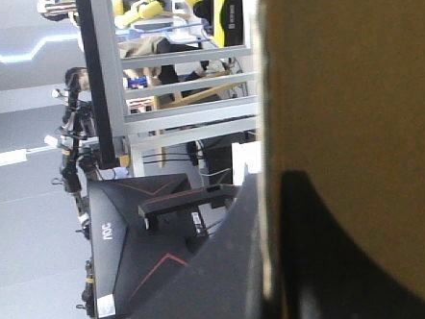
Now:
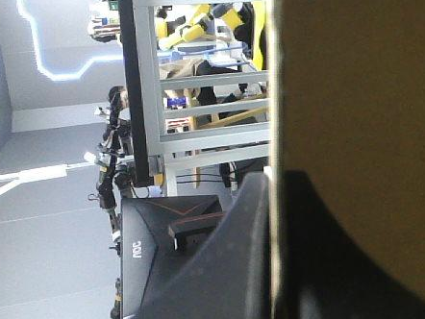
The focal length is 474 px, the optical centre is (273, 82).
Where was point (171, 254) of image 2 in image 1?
[143, 233]
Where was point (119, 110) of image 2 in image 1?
[78, 92]
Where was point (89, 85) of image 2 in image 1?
[43, 67]
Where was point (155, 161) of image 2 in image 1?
[120, 143]
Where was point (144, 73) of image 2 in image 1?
[104, 53]
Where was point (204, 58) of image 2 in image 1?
[163, 35]
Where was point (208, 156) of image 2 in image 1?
[173, 135]
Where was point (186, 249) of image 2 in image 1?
[157, 228]
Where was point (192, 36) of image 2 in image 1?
[150, 12]
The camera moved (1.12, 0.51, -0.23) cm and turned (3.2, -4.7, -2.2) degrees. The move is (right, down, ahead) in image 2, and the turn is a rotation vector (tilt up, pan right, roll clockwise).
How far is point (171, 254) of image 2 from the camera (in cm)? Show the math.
In image 1: (143, 233)
Lens distortion: small
Corrected for the turn = (143, 233) rotated by (-3.2, 4.7, 2.2) degrees = (176, 255)
Disparity in x = 176 - 171 = 5 px, too small to triangulate
Depth by eye ~ 127.8 cm
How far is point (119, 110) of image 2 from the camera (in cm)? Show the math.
In image 1: (78, 92)
Lens distortion: small
Corrected for the turn = (78, 92) rotated by (-3.2, 4.7, 2.2) degrees = (121, 111)
Disparity in x = 121 - 119 = 2 px, too small to triangulate
Depth by eye ~ 199.5 cm
